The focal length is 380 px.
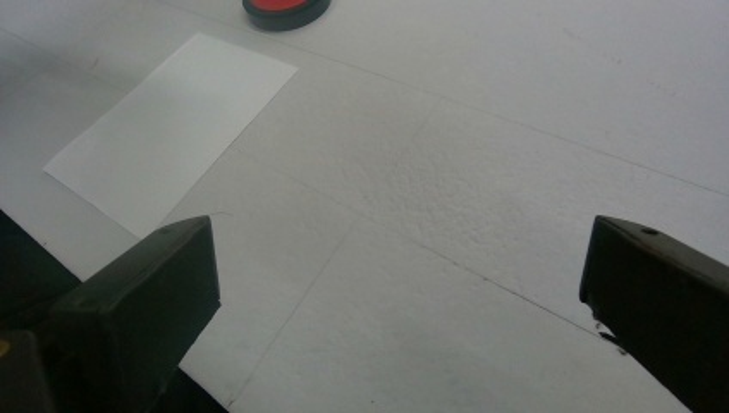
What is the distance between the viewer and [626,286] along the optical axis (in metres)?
0.08

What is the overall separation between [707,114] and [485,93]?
114mm

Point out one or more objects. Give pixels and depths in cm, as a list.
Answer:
- paper (172, 129): 24.6 cm

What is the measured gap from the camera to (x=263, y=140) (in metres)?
0.23

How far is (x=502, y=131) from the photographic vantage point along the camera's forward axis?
21.0 cm

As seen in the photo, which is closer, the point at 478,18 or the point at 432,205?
the point at 432,205

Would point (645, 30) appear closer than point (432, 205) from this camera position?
No

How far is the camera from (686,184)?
0.590 ft

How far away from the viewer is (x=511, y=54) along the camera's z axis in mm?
238

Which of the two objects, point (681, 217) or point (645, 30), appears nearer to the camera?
point (681, 217)

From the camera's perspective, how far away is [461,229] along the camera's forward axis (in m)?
0.18

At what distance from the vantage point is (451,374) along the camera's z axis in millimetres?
155

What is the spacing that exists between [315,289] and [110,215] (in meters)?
0.14

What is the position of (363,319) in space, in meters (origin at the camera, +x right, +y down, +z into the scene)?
(0.000, 0.052, 0.171)

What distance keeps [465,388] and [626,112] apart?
6.73 inches

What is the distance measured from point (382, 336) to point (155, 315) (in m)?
0.12

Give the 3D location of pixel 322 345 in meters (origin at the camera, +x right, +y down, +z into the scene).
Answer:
(-0.019, 0.063, 0.169)

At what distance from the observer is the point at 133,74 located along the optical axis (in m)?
0.28
